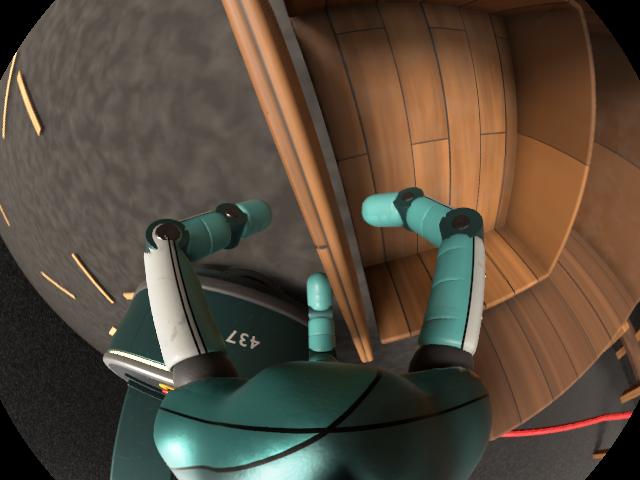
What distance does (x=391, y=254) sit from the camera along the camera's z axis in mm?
294

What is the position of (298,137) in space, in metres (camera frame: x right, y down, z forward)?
(-0.008, -0.040, 0.077)

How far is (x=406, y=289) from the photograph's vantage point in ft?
0.833

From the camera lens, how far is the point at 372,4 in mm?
111

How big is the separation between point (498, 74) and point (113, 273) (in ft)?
2.942

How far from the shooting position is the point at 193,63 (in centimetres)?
18.1

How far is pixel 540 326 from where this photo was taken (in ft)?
0.502

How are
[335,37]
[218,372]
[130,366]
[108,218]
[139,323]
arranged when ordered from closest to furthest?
[218,372] → [335,37] → [130,366] → [139,323] → [108,218]

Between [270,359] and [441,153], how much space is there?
34.5 cm

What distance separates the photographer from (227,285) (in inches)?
12.54

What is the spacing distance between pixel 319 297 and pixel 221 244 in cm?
8.2

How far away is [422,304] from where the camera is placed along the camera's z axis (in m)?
0.229

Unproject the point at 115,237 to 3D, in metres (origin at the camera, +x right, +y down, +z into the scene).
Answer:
(-0.472, -0.006, 0.338)

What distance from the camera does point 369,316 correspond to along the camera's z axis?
0.511 m

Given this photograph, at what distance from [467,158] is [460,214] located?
205 mm

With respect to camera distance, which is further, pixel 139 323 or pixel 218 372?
pixel 139 323

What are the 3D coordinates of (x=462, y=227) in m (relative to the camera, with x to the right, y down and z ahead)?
(0.052, -0.005, 0.067)

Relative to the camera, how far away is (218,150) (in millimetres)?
262

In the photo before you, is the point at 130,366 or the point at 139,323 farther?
the point at 139,323

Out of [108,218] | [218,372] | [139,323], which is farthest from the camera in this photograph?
[108,218]

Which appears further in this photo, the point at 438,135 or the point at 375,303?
the point at 375,303

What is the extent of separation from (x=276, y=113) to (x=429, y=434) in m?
0.098

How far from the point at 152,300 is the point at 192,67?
1.001 feet
